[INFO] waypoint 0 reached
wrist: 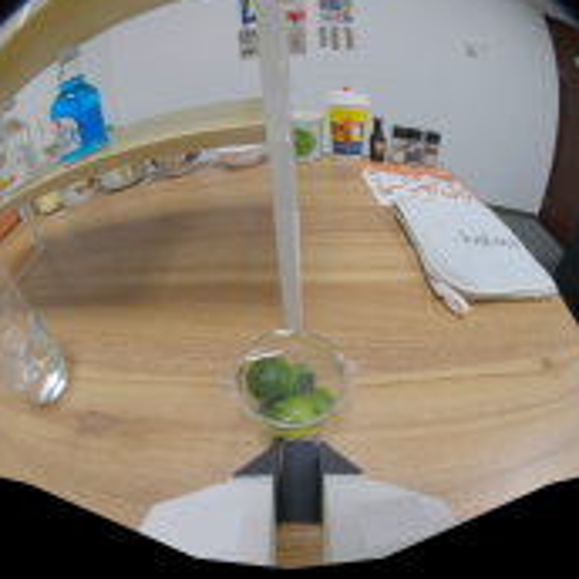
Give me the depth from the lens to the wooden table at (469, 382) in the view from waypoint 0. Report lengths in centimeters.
18.7
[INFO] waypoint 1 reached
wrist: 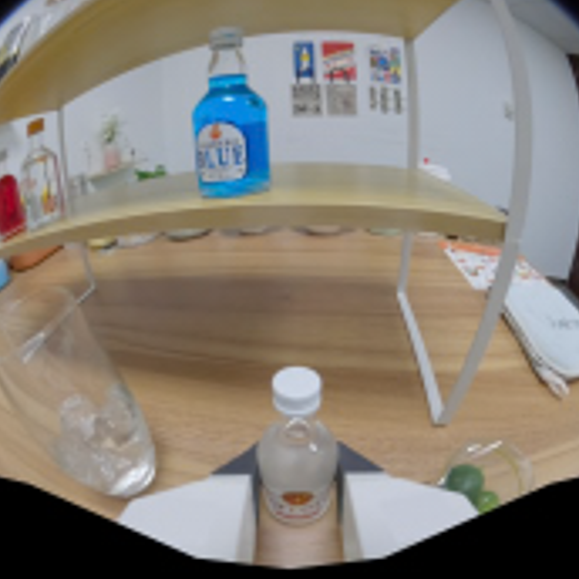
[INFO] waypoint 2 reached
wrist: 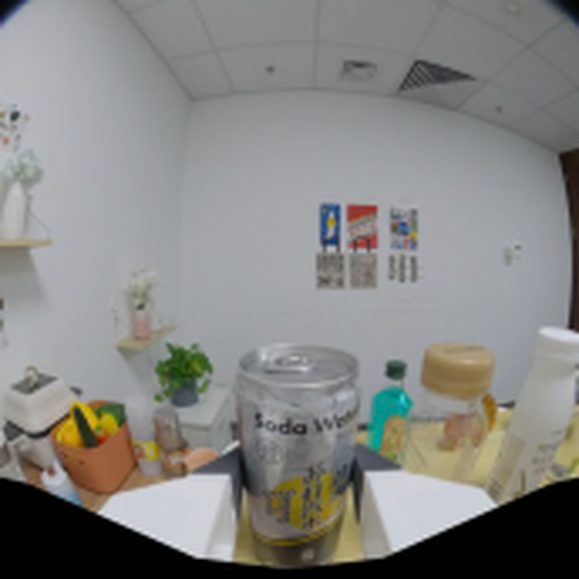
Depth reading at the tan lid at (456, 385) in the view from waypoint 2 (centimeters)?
11.2
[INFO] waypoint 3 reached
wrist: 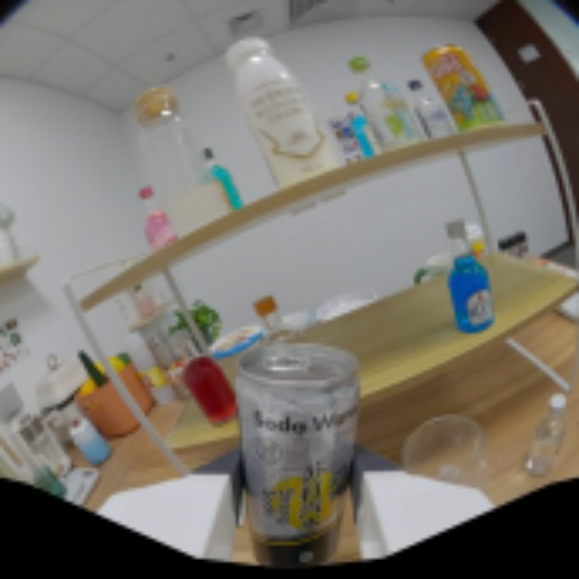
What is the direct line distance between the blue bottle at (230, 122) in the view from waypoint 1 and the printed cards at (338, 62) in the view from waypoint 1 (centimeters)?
189.9
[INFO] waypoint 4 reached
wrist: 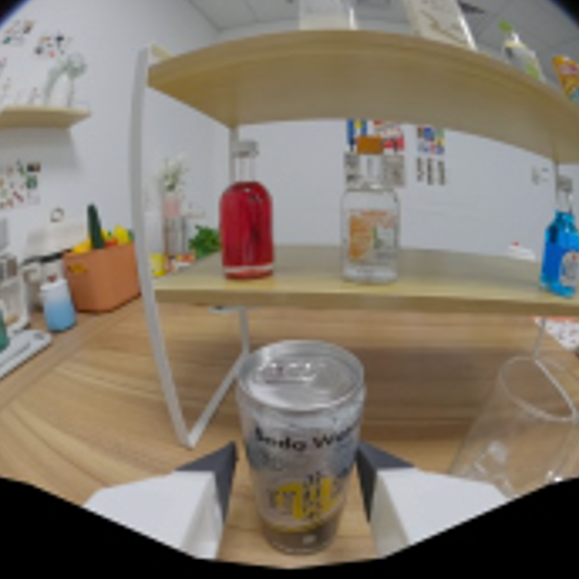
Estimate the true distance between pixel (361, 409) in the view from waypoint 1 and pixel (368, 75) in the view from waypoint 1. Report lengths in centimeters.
194.0
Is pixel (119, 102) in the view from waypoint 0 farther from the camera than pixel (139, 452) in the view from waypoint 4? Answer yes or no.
Yes.
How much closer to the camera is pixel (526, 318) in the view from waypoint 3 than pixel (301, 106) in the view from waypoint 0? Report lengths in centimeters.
141.1
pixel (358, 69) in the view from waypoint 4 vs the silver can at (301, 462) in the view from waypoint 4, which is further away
pixel (358, 69) in the view from waypoint 4
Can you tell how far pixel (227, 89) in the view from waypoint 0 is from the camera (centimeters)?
152.6
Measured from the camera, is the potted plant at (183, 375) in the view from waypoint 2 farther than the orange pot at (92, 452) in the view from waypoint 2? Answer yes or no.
Yes.
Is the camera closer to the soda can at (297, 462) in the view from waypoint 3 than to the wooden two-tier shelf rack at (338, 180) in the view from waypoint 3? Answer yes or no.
Yes.
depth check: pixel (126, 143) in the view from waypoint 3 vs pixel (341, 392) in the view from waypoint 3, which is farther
pixel (126, 143) in the view from waypoint 3
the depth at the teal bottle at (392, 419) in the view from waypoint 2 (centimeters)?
22.2
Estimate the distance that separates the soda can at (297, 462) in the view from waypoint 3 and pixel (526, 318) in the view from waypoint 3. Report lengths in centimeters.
24.4
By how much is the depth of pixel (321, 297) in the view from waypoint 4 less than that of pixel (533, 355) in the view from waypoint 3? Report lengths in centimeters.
15.7
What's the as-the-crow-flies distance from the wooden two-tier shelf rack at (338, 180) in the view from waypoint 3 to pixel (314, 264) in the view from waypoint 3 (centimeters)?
187.5
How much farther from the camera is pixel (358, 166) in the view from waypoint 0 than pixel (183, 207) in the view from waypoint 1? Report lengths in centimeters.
39.7
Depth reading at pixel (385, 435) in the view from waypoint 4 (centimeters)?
25.0
